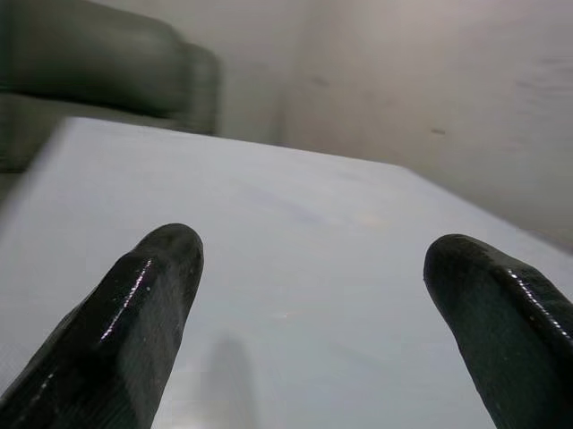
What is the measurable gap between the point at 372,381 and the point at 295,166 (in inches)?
20.65

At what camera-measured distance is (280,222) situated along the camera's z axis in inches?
16.10

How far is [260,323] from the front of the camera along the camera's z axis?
243mm

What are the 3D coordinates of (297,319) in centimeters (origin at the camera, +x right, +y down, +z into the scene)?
(0.5, 7.4, 25.6)

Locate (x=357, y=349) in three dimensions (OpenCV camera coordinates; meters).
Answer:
(0.044, 0.090, 0.241)

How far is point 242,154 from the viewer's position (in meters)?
0.679

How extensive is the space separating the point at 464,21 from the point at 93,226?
3.271 feet

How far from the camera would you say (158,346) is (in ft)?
0.237

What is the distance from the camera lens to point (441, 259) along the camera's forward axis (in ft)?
0.312

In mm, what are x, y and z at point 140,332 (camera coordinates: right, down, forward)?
(-26, 21, 63)

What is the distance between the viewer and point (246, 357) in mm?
211

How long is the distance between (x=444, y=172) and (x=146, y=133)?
2.364 ft

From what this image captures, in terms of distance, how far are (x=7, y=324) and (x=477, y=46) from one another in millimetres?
1041

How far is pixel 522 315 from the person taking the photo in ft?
0.217

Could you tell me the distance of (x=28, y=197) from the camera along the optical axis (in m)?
0.324

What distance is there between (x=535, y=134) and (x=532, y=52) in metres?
0.187

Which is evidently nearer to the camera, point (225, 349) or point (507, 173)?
point (225, 349)

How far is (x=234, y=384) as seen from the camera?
0.191 meters

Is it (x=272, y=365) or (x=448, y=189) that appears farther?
(x=448, y=189)

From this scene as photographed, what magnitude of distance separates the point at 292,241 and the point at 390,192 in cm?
40.0

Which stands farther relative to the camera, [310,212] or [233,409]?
[310,212]

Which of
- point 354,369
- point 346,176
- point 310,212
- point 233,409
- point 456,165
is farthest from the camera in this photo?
point 456,165

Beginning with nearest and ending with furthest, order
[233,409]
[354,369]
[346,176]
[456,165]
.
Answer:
[233,409], [354,369], [346,176], [456,165]
